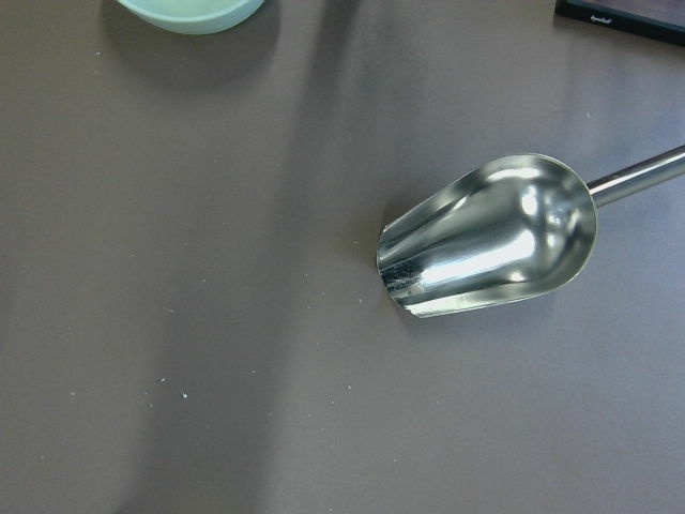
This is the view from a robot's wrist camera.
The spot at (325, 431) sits 14 inches from the camera.
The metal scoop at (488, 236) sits 14 inches from the camera.
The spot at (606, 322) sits 14 inches from the camera.
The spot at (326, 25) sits 15 inches from the camera.
